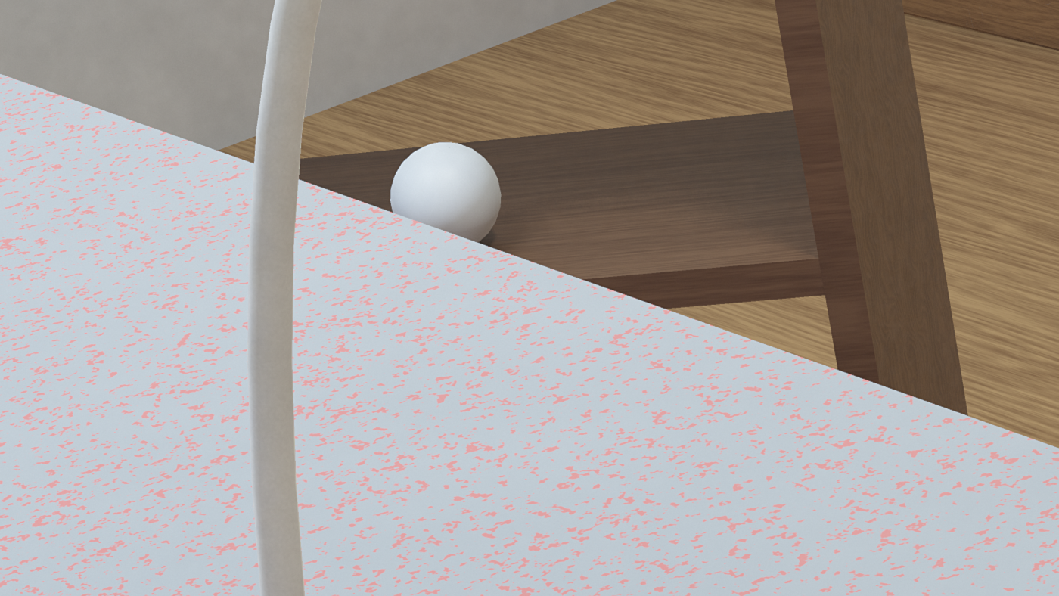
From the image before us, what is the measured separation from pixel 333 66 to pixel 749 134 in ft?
6.642

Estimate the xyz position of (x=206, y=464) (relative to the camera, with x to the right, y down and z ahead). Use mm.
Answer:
(-88, 45, 1158)

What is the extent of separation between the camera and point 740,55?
3896 mm

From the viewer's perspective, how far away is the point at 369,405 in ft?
3.858

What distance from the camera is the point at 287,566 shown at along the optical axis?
77.4 cm

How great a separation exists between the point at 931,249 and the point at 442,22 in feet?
6.815

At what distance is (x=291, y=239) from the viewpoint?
75.7 cm

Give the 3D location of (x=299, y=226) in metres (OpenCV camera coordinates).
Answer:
(-0.072, -0.022, 1.321)

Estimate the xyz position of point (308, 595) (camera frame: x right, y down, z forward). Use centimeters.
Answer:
(-5.6, 7.5, 106.8)

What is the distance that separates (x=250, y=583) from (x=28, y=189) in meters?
0.352

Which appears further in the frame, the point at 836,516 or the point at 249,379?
the point at 836,516

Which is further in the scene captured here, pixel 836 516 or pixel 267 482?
pixel 836 516

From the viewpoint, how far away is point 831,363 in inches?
125.71

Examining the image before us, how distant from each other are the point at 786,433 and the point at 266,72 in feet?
1.255

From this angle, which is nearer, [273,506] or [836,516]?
[273,506]

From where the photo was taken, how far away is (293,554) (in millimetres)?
774

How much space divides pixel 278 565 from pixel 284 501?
12mm

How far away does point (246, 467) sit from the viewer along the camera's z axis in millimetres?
1151

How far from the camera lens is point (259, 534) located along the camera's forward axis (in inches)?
30.42

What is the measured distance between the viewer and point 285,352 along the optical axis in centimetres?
76.2
